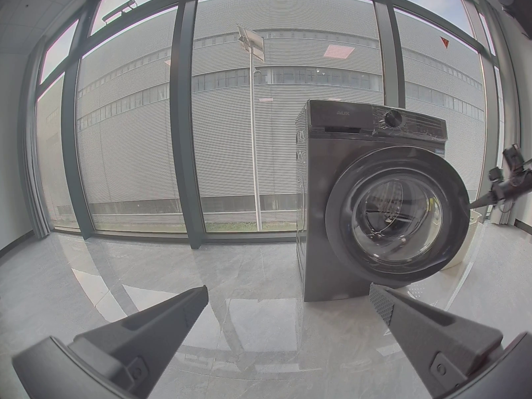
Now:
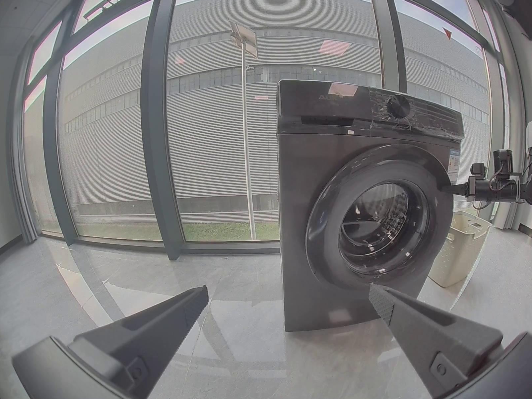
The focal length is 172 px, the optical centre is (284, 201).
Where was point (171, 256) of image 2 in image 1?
[193, 245]
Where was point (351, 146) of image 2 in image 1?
[358, 149]
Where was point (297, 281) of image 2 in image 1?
[317, 252]
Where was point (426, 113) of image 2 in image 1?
[415, 122]
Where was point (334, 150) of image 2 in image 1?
[347, 150]
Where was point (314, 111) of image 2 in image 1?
[333, 123]
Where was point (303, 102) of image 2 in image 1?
[326, 116]
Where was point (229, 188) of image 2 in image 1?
[248, 184]
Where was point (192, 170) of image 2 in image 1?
[215, 167]
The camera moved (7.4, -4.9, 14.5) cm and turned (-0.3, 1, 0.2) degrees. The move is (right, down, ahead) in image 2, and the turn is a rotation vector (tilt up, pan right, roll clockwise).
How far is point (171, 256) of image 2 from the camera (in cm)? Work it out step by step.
Match in image 1: (193, 245)
Lens distortion: too large to triangulate
Depth ≈ 101.2 cm
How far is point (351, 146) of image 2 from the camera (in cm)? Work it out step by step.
Match in image 1: (358, 149)
Lens distortion: too large to triangulate
Depth ≈ 36.9 cm
